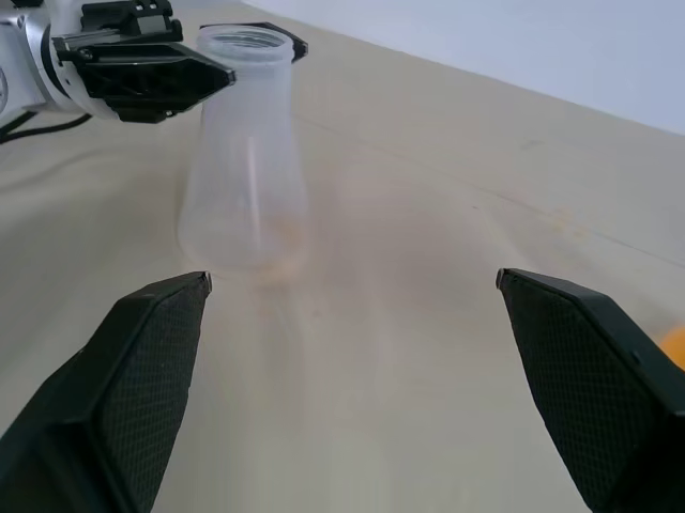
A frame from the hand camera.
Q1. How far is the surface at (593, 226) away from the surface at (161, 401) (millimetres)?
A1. 379 mm.

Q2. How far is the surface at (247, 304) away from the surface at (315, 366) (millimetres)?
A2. 58 mm.

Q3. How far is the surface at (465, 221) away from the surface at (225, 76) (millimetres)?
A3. 227 mm.

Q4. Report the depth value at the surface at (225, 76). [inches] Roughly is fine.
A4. 7 in.

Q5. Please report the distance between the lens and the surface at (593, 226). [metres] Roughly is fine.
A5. 0.35 m.

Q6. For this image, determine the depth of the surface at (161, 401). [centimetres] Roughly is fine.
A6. 7 cm.

